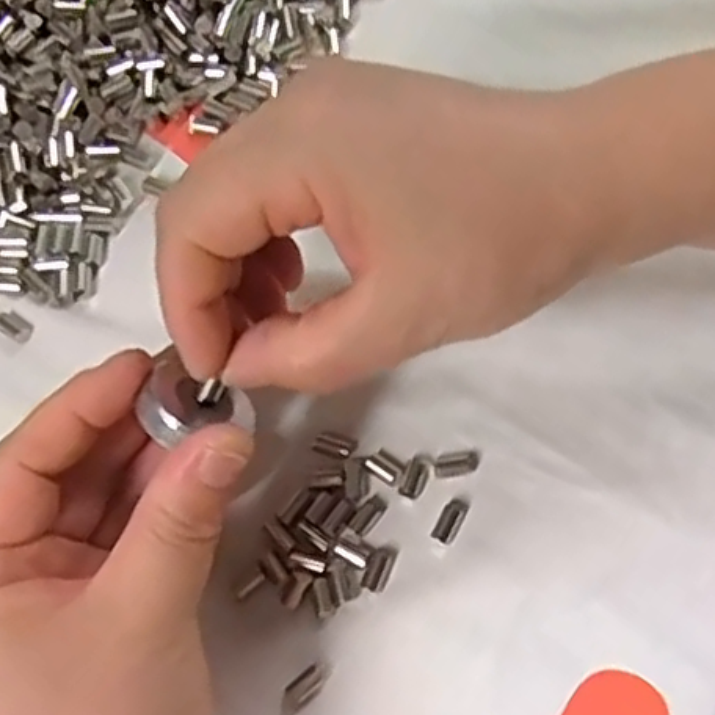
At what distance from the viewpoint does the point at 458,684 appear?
0.831ft

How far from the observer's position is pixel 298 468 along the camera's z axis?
0.904 ft

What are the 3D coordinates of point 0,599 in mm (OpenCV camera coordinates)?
(-79, 54, 209)

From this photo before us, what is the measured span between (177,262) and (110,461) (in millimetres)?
64

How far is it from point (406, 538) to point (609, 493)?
5.9 cm

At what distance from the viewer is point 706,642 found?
24.8 cm

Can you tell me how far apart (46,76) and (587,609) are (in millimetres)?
244

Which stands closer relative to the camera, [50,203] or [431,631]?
[431,631]

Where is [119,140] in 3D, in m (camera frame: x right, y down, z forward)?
(-0.080, -0.073, 0.315)

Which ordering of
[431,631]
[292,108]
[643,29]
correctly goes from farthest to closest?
[643,29] → [431,631] → [292,108]

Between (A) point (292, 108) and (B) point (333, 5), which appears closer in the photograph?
(A) point (292, 108)

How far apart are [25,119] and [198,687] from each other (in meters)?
0.198

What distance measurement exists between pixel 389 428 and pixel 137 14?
0.166 m

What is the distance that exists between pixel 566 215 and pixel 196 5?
176mm

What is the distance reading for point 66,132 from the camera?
311mm

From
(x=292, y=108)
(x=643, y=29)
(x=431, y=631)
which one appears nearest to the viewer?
(x=292, y=108)

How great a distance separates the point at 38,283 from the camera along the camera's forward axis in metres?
0.304

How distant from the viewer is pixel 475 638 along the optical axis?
0.255 metres

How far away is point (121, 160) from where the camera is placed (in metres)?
0.314

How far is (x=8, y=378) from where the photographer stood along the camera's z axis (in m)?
0.298

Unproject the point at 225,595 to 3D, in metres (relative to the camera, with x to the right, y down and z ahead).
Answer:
(-0.038, 0.068, 0.266)

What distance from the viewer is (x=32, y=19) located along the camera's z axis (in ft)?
1.050

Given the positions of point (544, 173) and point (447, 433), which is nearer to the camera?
point (544, 173)
